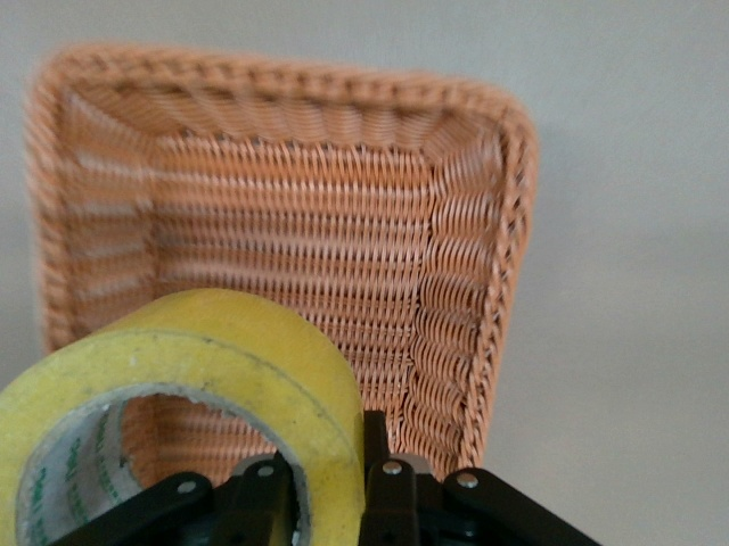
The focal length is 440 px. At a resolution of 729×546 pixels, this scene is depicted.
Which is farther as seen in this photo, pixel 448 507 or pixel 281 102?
pixel 281 102

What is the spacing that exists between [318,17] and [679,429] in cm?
37.6

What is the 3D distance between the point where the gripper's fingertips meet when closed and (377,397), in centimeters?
14.3

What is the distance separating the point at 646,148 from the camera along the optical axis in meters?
0.275

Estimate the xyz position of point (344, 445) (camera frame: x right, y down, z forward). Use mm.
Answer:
(-6, 47, 121)

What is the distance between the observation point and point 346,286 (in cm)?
28.5

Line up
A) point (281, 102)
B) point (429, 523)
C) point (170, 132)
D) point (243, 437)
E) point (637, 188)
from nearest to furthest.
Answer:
point (429, 523) < point (281, 102) < point (170, 132) < point (637, 188) < point (243, 437)

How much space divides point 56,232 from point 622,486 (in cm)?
41.1

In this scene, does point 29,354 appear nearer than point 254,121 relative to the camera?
No

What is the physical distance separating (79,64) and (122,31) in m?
0.061

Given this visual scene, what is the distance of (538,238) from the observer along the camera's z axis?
11.23 inches

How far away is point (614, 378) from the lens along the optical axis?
31.1 centimetres

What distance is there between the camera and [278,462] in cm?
12.2

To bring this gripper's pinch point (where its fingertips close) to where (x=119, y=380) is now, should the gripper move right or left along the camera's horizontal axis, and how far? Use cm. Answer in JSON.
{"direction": "left", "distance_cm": 5.5}

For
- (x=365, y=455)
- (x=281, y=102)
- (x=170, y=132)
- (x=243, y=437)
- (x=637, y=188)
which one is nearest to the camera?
(x=365, y=455)

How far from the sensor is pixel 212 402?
118mm

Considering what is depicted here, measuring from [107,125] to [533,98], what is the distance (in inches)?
9.51

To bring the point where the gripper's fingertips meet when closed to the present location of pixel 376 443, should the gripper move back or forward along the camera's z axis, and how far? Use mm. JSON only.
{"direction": "back", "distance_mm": 29}

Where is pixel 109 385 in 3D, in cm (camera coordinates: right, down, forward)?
(-6.8, 2.9, 11.6)

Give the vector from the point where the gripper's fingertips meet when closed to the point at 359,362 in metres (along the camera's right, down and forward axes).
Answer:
(0.006, -0.001, 0.134)

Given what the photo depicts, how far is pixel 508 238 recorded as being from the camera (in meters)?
0.223

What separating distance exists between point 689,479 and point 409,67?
36.4 centimetres

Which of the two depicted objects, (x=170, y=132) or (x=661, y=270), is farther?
(x=661, y=270)

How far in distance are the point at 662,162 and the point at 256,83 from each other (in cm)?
25.0

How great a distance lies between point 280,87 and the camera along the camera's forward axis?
20.8 cm

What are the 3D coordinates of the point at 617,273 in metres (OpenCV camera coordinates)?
(0.168, -0.001, 0.293)

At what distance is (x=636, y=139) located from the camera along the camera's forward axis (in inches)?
10.76
